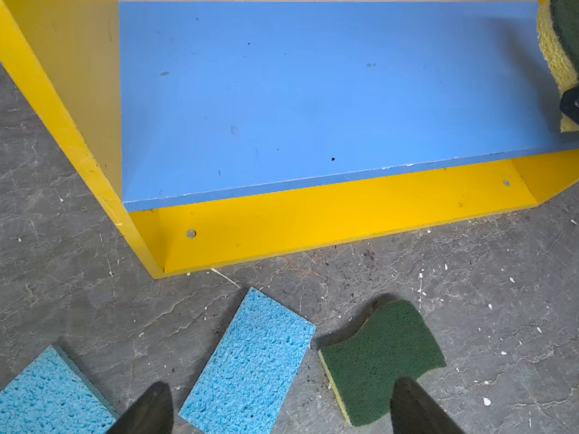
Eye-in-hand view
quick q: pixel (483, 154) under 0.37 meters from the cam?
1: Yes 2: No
1: Yes
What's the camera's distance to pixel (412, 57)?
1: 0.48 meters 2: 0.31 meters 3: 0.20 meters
2: 0.31 meters
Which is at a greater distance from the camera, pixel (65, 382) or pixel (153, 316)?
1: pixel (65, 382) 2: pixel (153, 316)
2: pixel (153, 316)
